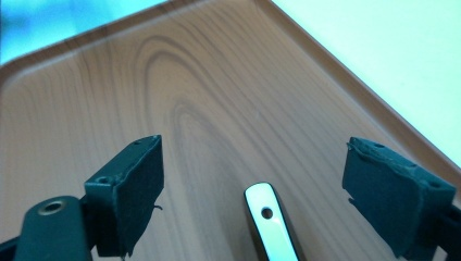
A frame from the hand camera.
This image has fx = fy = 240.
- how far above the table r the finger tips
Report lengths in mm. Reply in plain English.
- I'd estimate 45mm.
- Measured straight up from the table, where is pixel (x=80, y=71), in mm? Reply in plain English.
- It's 0mm up.
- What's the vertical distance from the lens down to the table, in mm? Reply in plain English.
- The camera is at 145mm.
